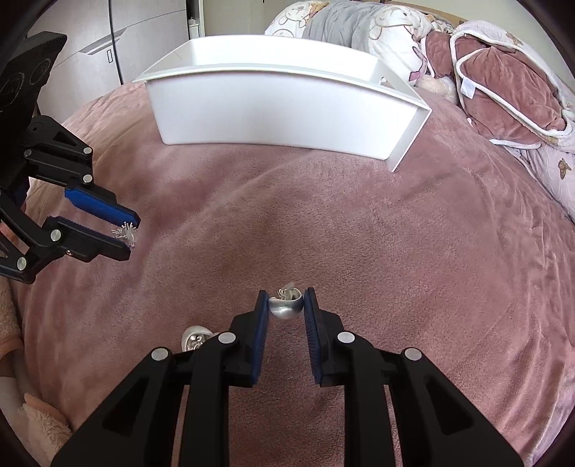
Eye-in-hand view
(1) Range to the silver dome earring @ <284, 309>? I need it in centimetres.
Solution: Maybe 11.4 centimetres.
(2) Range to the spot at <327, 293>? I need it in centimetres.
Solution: Maybe 14.9 centimetres.
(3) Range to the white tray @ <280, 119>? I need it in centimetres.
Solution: Maybe 20.1 centimetres.
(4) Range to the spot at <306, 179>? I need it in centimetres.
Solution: Maybe 21.0 centimetres.
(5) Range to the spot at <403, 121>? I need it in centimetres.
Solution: Maybe 18.9 centimetres.
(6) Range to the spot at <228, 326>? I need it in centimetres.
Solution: Maybe 13.3 centimetres.
